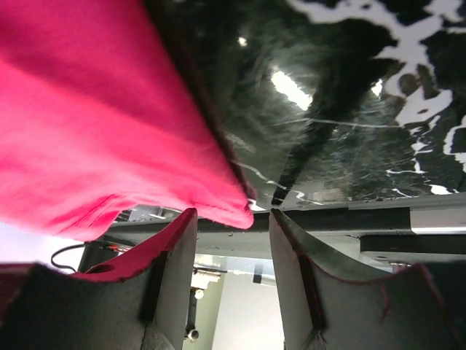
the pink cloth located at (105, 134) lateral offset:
4 centimetres to the left.
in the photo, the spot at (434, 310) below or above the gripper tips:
Below.
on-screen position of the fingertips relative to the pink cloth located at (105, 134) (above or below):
Below.
